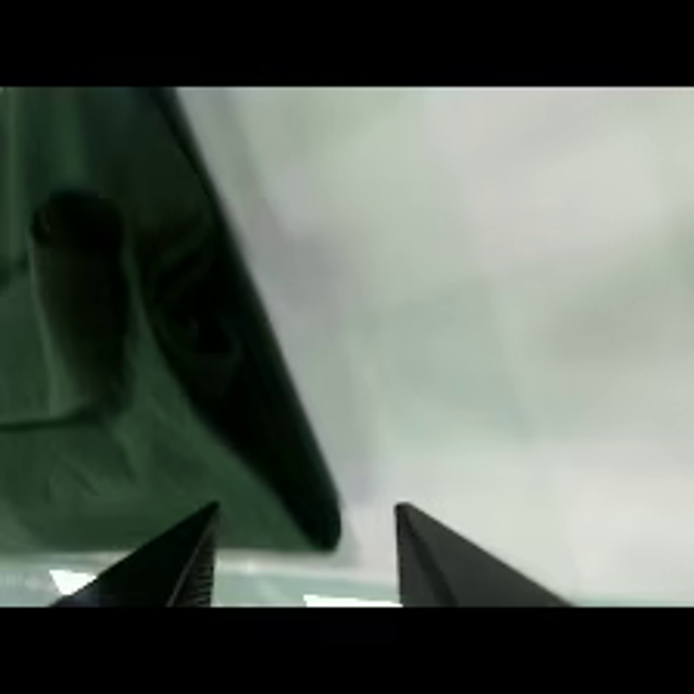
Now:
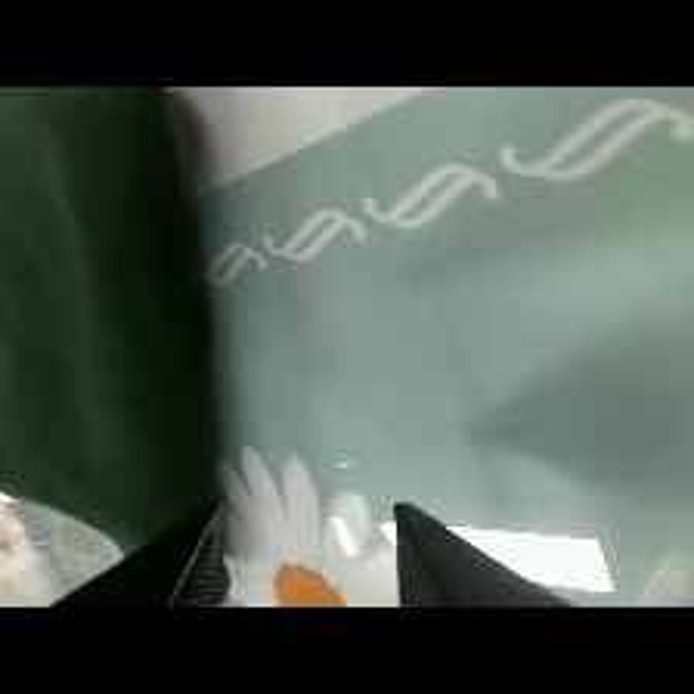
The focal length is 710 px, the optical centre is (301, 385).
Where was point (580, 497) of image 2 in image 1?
out of view
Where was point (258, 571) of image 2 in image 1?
out of view
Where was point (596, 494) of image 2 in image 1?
out of view
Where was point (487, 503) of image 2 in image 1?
out of view
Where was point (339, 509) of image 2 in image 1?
out of view
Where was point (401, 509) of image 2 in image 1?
on the gripper
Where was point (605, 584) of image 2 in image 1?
out of view
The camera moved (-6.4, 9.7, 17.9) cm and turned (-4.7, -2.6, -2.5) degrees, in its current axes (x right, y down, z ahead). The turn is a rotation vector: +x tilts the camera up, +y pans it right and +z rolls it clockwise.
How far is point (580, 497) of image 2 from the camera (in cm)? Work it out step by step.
In image 1: out of view, so can't triangulate
Depth by eye ≈ 15.2 cm
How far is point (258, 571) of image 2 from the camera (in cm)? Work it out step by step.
In image 1: out of view, so can't triangulate
Depth by eye ≈ 26.7 cm
